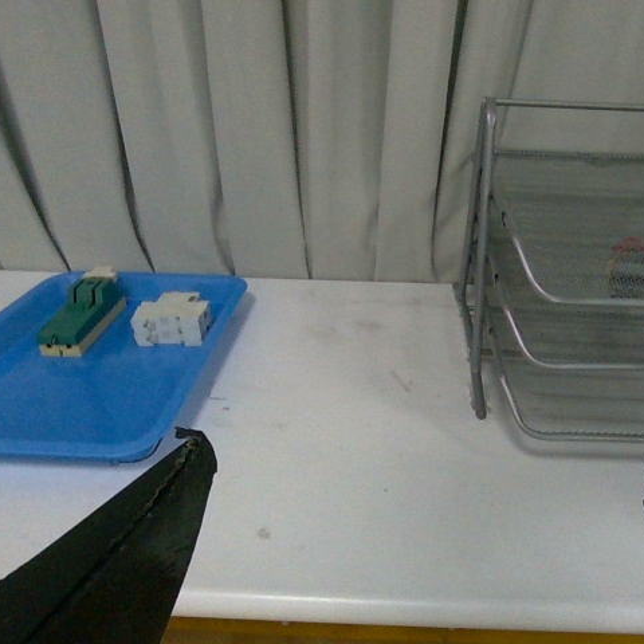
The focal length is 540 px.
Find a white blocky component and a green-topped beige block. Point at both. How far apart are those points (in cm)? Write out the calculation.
White blocky component: pixel (168, 322), depth ≈ 58.6 cm
Green-topped beige block: pixel (82, 315), depth ≈ 59.7 cm
Difference in the image plane ≈ 10.2 cm
Depth difference = 59.7 − 58.6 = 1.1 cm
Distance = √(difference in the image plane² + depth difference²) = √(10.2² + 1.1²) = 10.3 cm
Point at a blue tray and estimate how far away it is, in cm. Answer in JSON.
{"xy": [52, 376], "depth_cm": 54.8}
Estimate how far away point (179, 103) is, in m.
0.605
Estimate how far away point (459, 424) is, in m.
0.495
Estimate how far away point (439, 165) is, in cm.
64.5
